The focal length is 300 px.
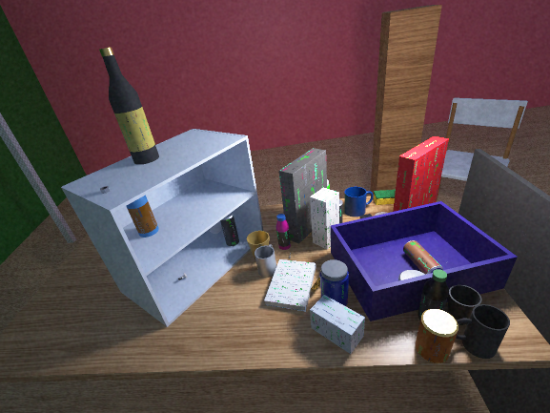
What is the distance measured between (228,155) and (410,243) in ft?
2.234

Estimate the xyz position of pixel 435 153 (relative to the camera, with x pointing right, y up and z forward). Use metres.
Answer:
(0.543, 0.180, 1.055)

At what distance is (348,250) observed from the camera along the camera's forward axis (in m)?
0.905

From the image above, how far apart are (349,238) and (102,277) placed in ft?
3.019

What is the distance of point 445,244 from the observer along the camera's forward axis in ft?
3.441

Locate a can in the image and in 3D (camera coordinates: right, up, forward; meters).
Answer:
(230, 230), at (-0.168, -0.090, 1.114)

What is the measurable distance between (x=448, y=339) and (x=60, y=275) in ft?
4.286

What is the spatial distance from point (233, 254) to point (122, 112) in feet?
1.948

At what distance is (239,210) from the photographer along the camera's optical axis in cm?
119.3

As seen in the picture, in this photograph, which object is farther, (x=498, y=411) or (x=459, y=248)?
(x=498, y=411)

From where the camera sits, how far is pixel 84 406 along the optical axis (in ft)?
4.831

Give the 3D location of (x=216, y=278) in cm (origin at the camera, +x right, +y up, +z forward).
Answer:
(-20.0, -24.9, 101.9)

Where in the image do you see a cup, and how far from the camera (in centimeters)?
(256,239), 111.0 centimeters

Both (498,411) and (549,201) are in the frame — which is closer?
(549,201)

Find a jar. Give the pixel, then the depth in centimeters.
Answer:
(335, 280), 80.7 centimeters

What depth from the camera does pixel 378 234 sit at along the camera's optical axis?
106.6 cm

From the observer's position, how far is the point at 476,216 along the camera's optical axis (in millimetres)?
1288

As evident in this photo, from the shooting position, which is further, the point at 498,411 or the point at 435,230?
the point at 498,411

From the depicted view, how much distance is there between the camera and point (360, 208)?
1227mm

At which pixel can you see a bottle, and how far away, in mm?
[282, 232], 1079 mm

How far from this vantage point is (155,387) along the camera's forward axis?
1.520 m
